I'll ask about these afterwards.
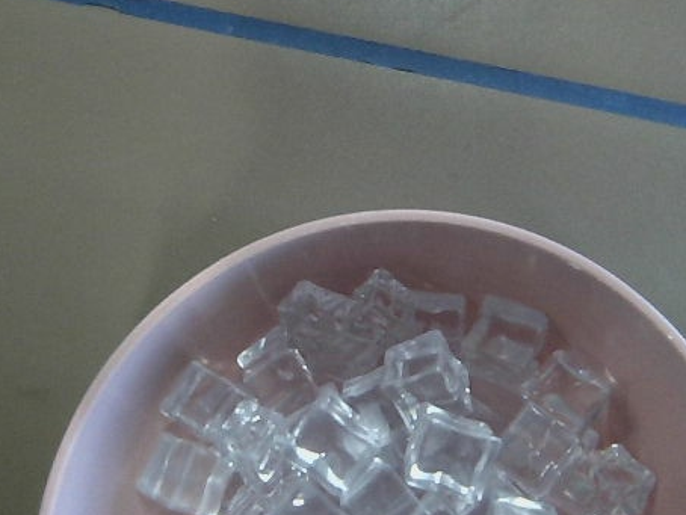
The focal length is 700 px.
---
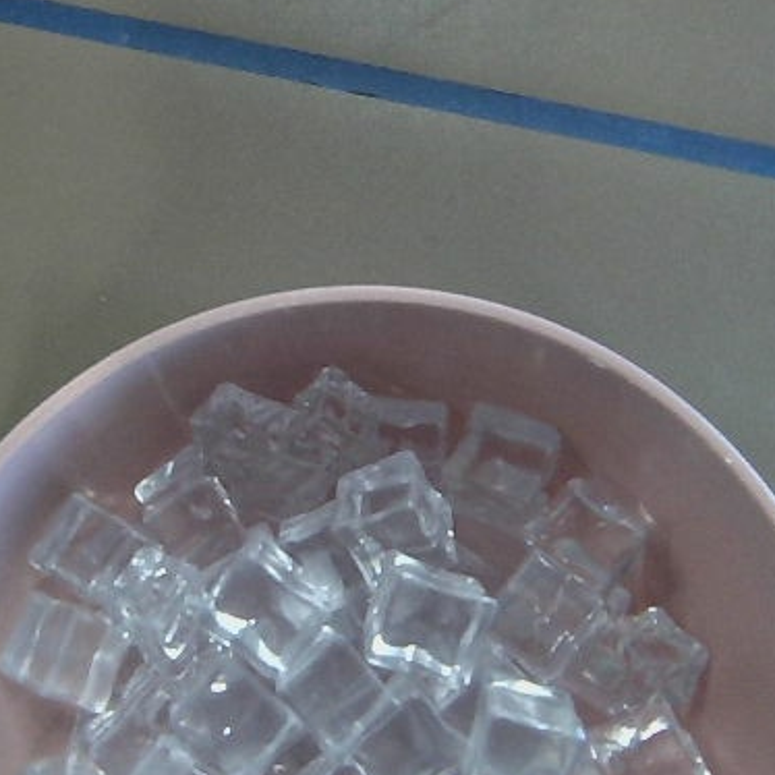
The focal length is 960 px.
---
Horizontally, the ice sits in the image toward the left.
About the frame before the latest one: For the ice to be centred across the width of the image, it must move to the right.
